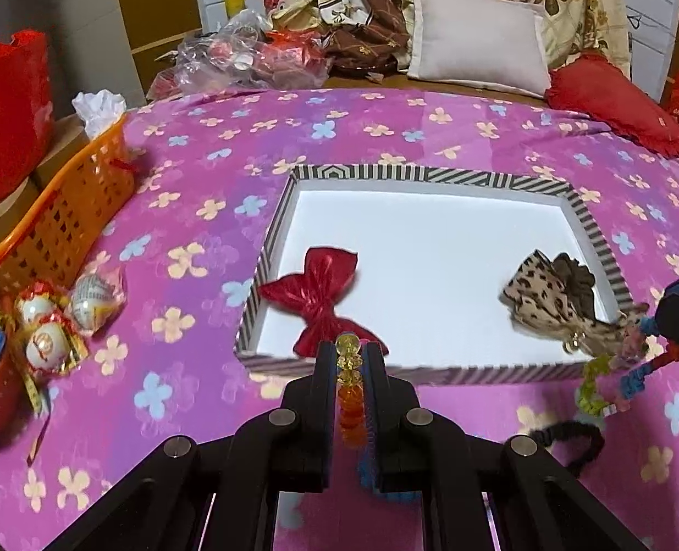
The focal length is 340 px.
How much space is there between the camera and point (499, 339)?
25.0 cm

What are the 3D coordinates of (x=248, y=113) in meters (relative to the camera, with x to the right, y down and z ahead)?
(-0.173, -0.305, 0.574)

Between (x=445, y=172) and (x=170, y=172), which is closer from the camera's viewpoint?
(x=445, y=172)

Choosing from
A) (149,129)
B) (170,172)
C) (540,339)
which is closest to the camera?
(540,339)

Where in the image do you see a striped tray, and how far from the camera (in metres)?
(428, 176), 0.350 metres

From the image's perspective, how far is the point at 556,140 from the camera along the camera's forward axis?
1.496 ft

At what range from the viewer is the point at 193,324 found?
0.28 m

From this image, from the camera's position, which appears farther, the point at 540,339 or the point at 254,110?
the point at 254,110

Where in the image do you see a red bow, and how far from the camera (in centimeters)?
(324, 298), 26.4 centimeters

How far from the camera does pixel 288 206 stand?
342 millimetres

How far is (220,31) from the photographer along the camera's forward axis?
70.9 centimetres

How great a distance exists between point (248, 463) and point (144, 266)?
1.067ft

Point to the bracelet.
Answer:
[610, 380]

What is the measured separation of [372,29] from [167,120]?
547 mm

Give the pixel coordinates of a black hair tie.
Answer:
[577,438]

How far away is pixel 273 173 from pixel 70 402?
36.2cm

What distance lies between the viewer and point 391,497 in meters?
0.18

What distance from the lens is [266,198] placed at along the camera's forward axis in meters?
0.39

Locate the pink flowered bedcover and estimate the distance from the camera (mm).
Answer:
(186, 397), 236 mm

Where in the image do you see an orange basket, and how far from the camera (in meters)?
[60, 213], 0.290 meters

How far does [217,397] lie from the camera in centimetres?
23.7

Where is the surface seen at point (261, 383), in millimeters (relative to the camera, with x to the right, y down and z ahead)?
(-59, 82, 243)

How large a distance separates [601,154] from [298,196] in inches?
21.35
